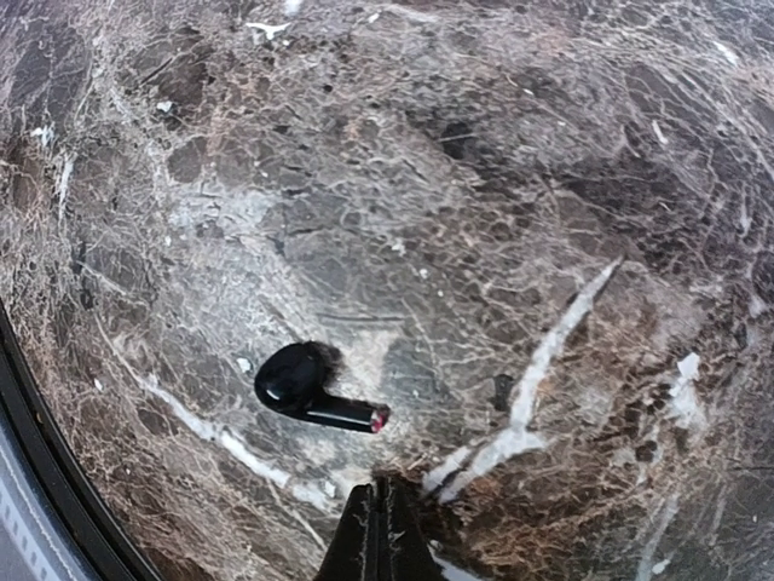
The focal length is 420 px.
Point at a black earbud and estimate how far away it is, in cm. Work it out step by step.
Position in the image: (313, 389)
Edges: (313, 422), (337, 351)
Size in pixels = √((337 − 313)² + (422 − 351)²) = 75 px
Real size ≈ 1.9 cm
Depth = focal length × real size / size in pixels = 420 × 1.9 / 75 = 10.6 cm
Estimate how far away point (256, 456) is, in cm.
10.8
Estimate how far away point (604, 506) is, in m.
0.08
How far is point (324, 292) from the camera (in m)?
0.10
